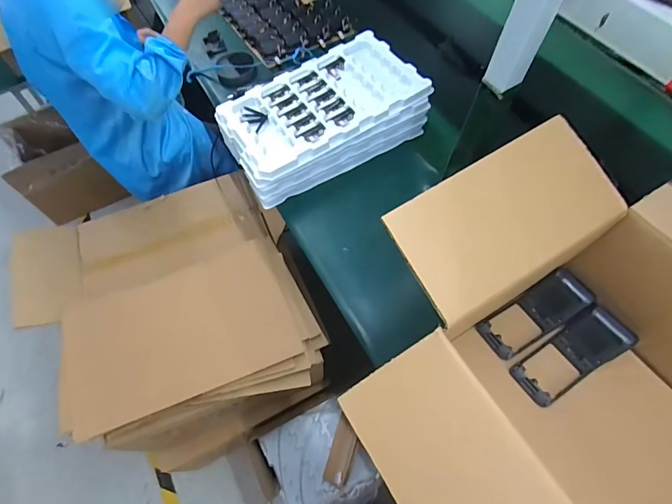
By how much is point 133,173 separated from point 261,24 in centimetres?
59.3

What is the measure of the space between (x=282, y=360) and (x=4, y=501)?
127.9 cm

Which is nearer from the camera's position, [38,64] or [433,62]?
[38,64]

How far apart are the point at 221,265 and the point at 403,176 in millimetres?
484

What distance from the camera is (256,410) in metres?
1.126

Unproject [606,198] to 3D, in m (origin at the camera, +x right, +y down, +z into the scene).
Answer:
(0.362, -0.073, 0.559)

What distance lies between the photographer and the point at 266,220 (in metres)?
1.108

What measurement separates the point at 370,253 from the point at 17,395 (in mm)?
1488

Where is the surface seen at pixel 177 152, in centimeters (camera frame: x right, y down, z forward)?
(-51.1, -32.0, 120.8)

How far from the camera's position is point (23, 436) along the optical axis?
1.333 meters

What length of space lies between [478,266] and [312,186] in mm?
482

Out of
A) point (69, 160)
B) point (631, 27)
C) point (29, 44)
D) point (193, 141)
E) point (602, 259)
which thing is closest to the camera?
point (631, 27)

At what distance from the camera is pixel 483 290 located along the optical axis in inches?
20.29

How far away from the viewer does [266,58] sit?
1077 millimetres

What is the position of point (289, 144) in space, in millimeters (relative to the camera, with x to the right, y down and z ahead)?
(-101, -229, 821)

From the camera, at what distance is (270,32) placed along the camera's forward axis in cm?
108.5

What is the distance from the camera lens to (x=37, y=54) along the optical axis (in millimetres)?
849

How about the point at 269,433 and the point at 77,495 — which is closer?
the point at 269,433

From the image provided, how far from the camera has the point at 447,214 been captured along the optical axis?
516 millimetres

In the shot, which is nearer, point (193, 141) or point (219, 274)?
point (219, 274)

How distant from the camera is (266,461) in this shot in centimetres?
104.9

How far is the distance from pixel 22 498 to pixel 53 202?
1.078 m

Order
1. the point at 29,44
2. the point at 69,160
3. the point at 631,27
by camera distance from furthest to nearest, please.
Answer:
the point at 69,160 > the point at 29,44 > the point at 631,27
